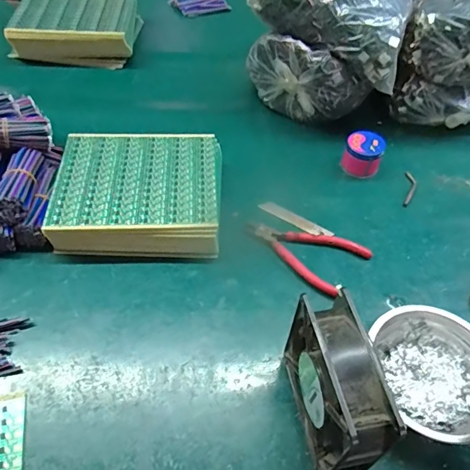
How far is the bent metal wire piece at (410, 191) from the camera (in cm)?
60.6
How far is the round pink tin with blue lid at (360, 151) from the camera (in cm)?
61.7
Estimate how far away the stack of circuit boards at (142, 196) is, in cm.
55.7
